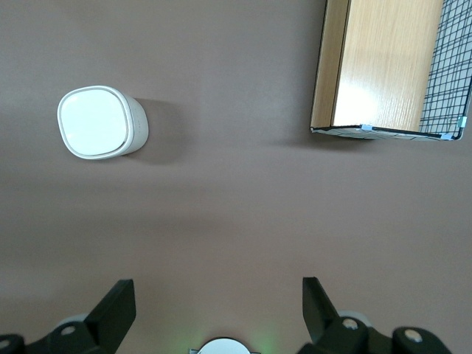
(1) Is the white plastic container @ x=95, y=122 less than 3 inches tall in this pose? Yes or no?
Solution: No.
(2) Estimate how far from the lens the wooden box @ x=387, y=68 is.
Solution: Maybe 19.6 inches.
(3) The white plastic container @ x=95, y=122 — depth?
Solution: 20.2 inches or so.
